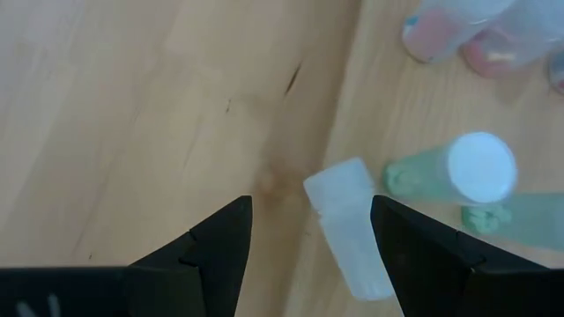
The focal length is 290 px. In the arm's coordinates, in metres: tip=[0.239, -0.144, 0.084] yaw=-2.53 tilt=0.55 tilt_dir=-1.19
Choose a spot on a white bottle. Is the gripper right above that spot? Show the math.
White bottle: pixel (339, 188)
Spot straight below the gripper: (281, 213)
Error right in the picture ≈ 0.026 m
Error up in the picture ≈ 0.012 m
Picture right, in the arm's axes = (cos(yaw), sin(yaw)) = (cos(-2.53), sin(-2.53)) = (-0.819, -0.574)
Picture up, in the arm's axes = (-sin(yaw), cos(yaw)) = (0.574, -0.819)
Move = error right × picture right + error up × picture up = 0.026 × (-0.819, -0.574) + 0.012 × (0.574, -0.819) = (-0.014, -0.025) m
Goal = tip + move = (0.239, -0.144) + (-0.014, -0.025) = (0.225, -0.169) m
Length of the move = √((-0.014)² + (-0.025)²) = 0.029 m
Lined up (within 0.02 m)? 0.029 ≥ 0.02, so no
